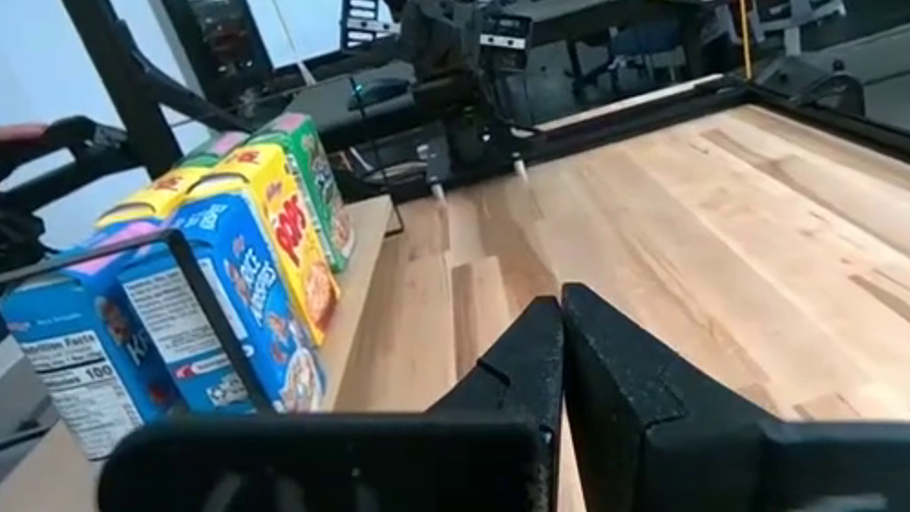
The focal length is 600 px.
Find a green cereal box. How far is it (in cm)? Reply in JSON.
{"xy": [287, 125], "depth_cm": 47.7}
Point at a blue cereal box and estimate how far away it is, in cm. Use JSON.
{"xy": [81, 335], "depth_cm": 25.8}
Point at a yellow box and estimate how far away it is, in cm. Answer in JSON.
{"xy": [251, 170], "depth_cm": 35.5}
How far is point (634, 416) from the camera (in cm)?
6.3
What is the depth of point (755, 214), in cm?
50.0
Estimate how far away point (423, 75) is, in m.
0.700
